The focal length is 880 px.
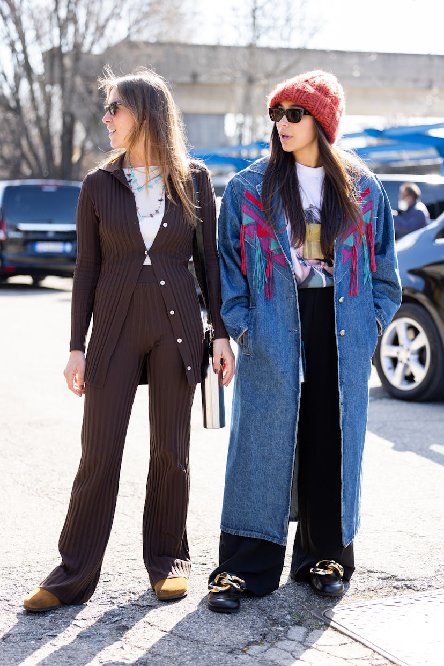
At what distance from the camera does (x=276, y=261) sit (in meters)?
3.26

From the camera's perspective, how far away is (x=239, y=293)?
3.25 m

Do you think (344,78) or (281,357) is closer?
(281,357)

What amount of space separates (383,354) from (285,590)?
3995 mm

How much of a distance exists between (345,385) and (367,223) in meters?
0.62

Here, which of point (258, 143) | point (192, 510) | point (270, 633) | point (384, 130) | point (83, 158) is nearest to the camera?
point (270, 633)

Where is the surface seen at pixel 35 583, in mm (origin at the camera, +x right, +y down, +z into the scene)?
(-735, 983, 3479)

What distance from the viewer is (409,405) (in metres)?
6.86

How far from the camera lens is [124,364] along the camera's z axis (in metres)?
3.23

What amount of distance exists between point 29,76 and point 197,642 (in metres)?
27.7

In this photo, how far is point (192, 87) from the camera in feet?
110

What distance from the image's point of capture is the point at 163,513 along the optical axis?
3375 mm

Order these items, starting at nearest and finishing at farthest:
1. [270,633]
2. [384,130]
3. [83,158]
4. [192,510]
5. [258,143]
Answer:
1. [270,633]
2. [192,510]
3. [384,130]
4. [258,143]
5. [83,158]

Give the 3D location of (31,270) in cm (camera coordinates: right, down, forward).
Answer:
(-335, -109, 1556)

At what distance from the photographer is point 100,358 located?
3.22m

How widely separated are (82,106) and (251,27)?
609cm

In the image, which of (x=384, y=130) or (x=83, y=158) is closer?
(x=384, y=130)

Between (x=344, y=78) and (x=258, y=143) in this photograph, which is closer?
(x=258, y=143)

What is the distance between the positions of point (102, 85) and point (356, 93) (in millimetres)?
31312

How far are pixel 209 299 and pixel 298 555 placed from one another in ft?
3.54

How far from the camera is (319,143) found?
3324mm

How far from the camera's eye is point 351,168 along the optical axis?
3385 millimetres

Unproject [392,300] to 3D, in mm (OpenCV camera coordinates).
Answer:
(663, -125, 3436)
